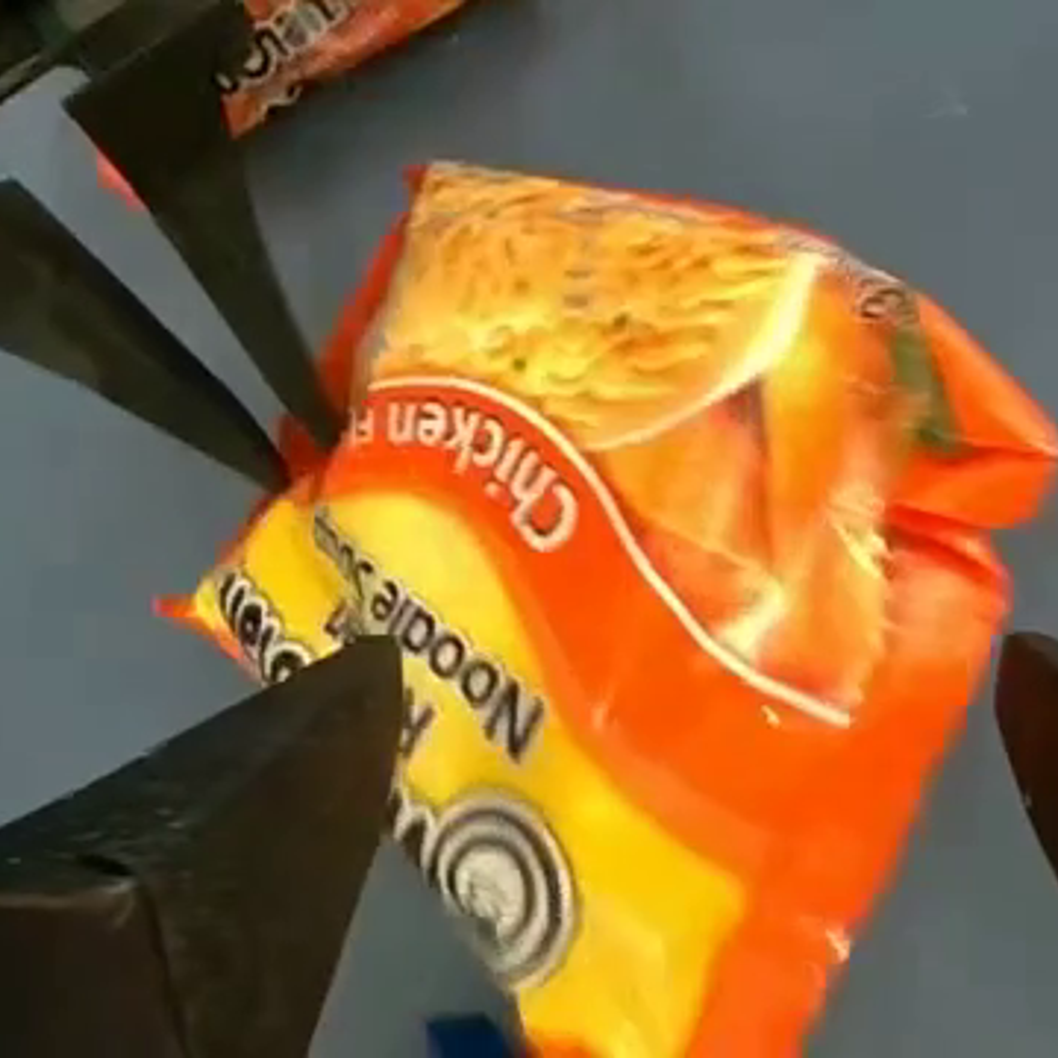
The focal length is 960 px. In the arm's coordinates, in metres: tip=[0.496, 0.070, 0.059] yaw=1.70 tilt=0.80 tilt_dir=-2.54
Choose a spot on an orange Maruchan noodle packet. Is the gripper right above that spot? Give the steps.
Orange Maruchan noodle packet: at (686, 456)
Where the gripper would land: (729, 689)
Gap right in the picture ≈ -0.003 m
Gap up in the picture ≈ 0.028 m
Picture right, in the arm's axes = (cos(yaw), sin(yaw)) = (cos(1.70), sin(1.70)) = (-0.129, 0.992)
Picture up, in the arm's axes = (-sin(yaw), cos(yaw)) = (-0.992, -0.129)
Move = gap right · picture right + gap up · picture up = -0.003 · (-0.129, 0.992) + 0.028 · (-0.992, -0.129) = (-0.027, -0.007) m
New position = tip + move = (0.496, 0.070) + (-0.027, -0.007) = (0.469, 0.063) m
Length of the move = √((-0.027)² + (-0.007)²) = 0.028 m
Lined up (within 0.02 m)? 0.028 ≥ 0.02, so no
